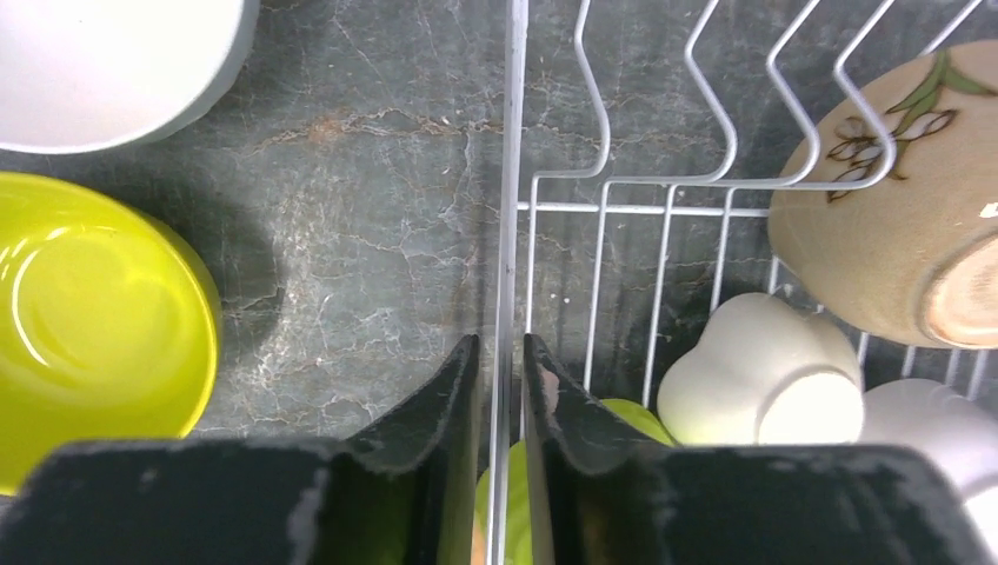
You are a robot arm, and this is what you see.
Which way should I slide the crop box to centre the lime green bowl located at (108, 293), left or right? Left.
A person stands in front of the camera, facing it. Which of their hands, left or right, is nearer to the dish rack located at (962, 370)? Left.
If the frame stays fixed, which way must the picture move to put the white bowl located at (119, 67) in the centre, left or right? Right.
